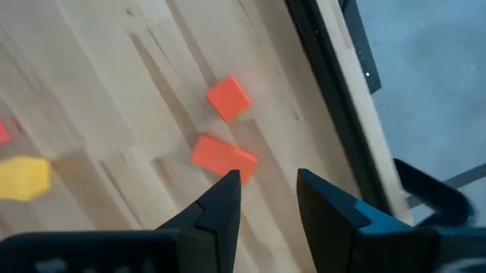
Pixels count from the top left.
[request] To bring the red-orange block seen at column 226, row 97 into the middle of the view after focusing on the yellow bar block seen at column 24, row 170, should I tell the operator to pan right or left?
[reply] right
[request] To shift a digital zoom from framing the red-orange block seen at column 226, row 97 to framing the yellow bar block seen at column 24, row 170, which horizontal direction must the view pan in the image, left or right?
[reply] left
